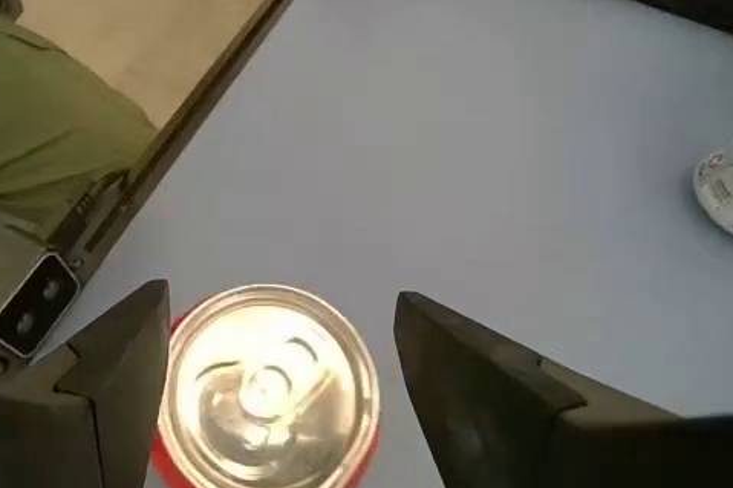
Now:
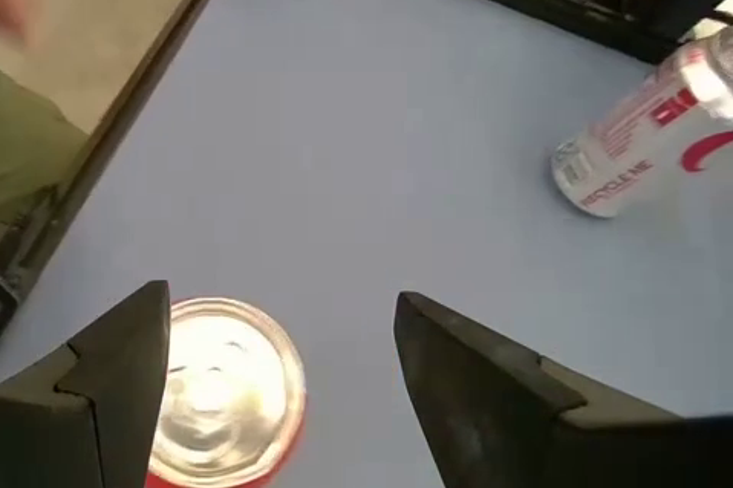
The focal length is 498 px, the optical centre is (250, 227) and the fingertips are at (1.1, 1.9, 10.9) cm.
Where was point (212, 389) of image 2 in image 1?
[266, 391]
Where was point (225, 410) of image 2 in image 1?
[282, 418]
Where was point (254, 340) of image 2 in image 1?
[319, 336]
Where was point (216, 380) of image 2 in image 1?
[273, 380]
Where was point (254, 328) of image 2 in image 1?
[317, 322]
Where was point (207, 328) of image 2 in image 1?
[266, 319]
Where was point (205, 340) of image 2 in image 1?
[264, 332]
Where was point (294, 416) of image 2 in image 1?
[365, 430]
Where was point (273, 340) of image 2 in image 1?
[338, 337]
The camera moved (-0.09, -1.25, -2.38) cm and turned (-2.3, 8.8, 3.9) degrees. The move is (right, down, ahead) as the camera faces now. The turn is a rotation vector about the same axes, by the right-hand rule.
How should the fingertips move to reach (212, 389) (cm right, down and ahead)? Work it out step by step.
Match in image 1: (266, 391)
Lens distortion: small
Corrected for the turn = (266, 391) rotated by (2.3, -8.8, -3.9) degrees = (200, 371)
Disparity in y = 371 − 389 = -18 px
Pixels from centre = 371 − 227 = 144 px
Depth = (focal length × move down − pixels from centre × move ahead) / disparity = (498 × (-1.25) − 144 × (-2.38)) / (-18) = (-622.5 − (-342.72)) / (-18) = -279.78 / (-18) = 15.5 cm
Right of the camera = (x − centre x) × depth / focal length = (212 − 250) × 15.5 / 498 = -1.2 cm
Down from the camera = (y − centre y) × depth / focal length = (389 − 227) × 15.5 / 498 = 5.0 cm
From the fingertips = (right, down, depth) − fingertips = (-1.2, 5.0, 15.5) − (1.1, 1.9, 10.9) = (-2.3, 3.1, 4.6) cm
Would the fingertips close on that exact spot? no
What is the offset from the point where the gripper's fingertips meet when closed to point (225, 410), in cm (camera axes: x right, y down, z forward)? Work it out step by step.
Match in image 1: (282, 418)
Lens distortion: small
Corrected for the turn = (282, 418) rotated by (2.3, -8.8, -3.9) degrees = (218, 395)
Disparity in y = 395 − 410 = -15 px
Pixels from centre = 395 − 227 = 168 px
Depth = (focal length × move down − pixels from centre × move ahead) / disparity = (498 × (-1.25) − 168 × (-2.38)) / (-15) = (-622.5 − (-399.84)) / (-15) = -222.66 / (-15) = 14.8 cm
Right of the camera = (x − centre x) × depth / focal length = (225 − 250) × 14.8 / 498 = -0.7 cm
Down from the camera = (y − centre y) × depth / focal length = (410 − 227) × 14.8 / 498 = 5.4 cm
From the fingertips = (right, down, depth) − fingertips = (-0.7, 5.4, 14.8) − (1.1, 1.9, 10.9) = (-1.8, 3.5, 3.9) cm
Would the fingertips close on that exact spot? no
